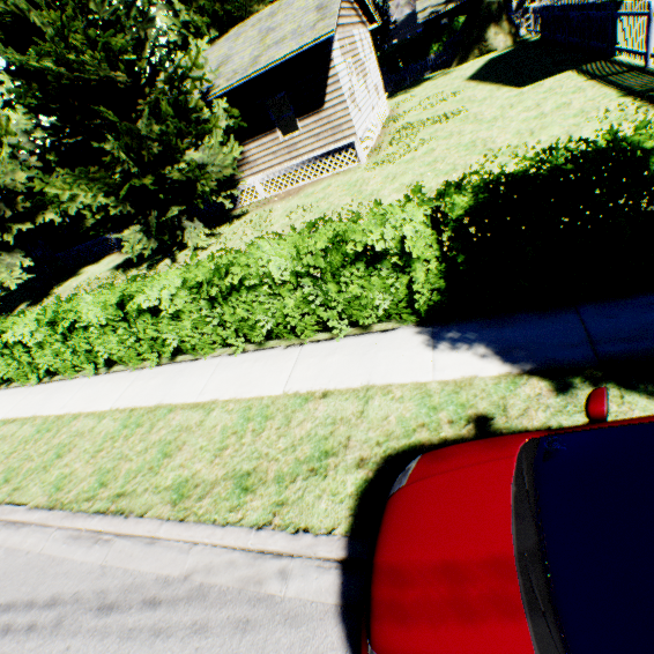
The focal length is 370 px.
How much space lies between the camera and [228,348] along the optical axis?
7.31 m

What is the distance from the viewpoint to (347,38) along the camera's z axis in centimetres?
1576

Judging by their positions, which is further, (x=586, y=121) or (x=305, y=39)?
(x=305, y=39)

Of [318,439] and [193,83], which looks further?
[193,83]

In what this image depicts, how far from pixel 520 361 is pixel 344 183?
11402 mm

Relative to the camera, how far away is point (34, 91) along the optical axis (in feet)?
35.5

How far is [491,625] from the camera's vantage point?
1.97m

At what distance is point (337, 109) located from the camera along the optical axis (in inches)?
563

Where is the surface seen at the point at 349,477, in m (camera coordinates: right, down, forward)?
(0.24, 1.65, 4.07)

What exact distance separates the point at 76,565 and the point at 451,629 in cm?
486

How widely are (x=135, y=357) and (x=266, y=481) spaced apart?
5.08m

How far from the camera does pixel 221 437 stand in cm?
535

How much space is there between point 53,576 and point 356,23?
22914 millimetres

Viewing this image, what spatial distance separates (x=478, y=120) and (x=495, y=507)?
49.4ft

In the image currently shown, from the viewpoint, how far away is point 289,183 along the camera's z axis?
16686 millimetres

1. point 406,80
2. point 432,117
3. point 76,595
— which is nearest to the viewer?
point 76,595

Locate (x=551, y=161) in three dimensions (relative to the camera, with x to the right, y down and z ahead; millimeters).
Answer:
(2735, -2026, 4548)

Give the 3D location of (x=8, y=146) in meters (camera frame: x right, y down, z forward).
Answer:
(-13.40, -7.61, 15.20)

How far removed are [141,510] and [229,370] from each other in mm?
2547

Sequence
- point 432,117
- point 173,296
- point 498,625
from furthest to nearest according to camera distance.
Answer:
1. point 432,117
2. point 173,296
3. point 498,625

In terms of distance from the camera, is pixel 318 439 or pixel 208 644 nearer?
pixel 208 644

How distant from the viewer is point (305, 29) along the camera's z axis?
12.9 metres

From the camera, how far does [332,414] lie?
4.90 metres
